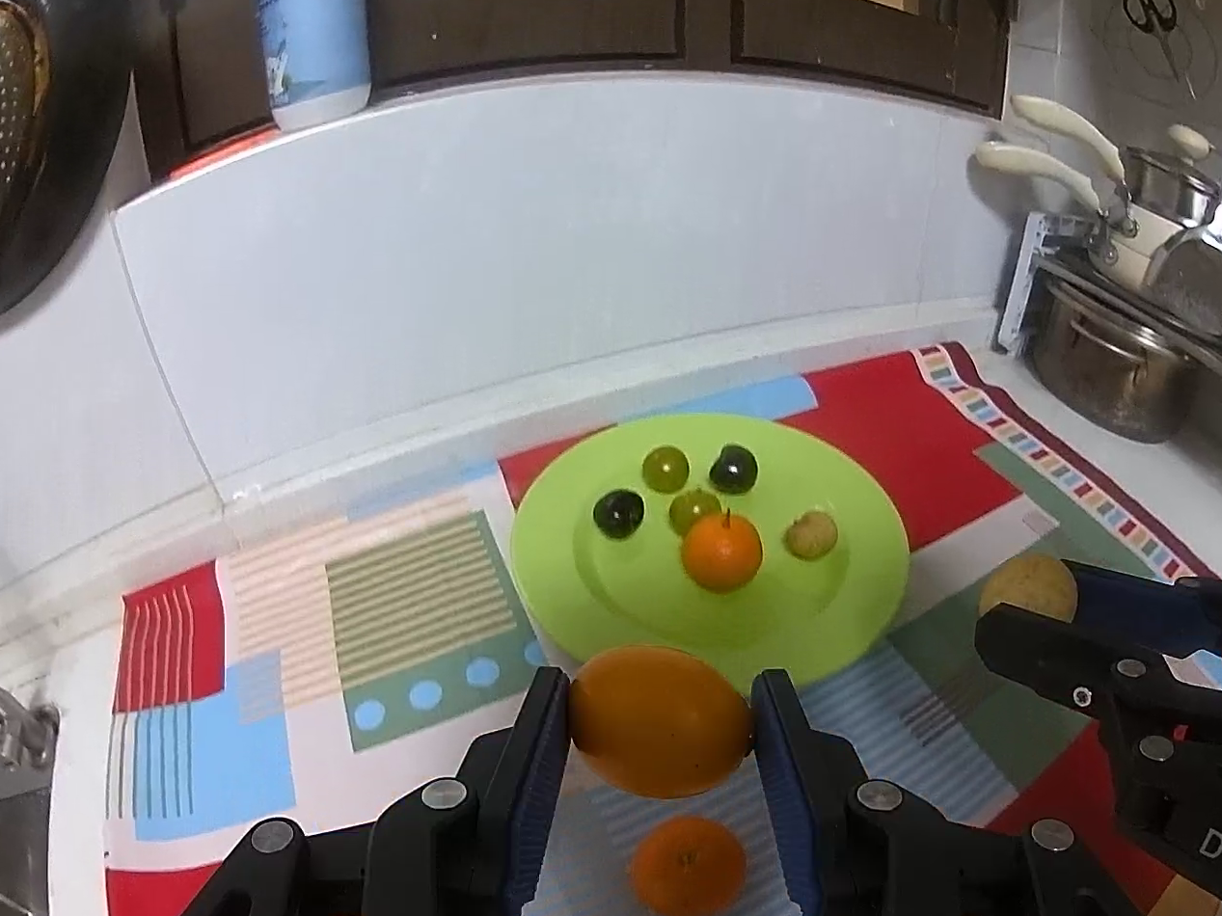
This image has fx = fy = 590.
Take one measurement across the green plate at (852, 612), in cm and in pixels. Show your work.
Physical size: about 21.6 cm
Opposite edges: (517, 514), (909, 582)
Apparent size = sqrt((909 - 517)^2 + (582 - 514)^2) = 398 px
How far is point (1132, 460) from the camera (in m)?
0.410
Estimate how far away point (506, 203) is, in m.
0.284
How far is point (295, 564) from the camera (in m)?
0.311
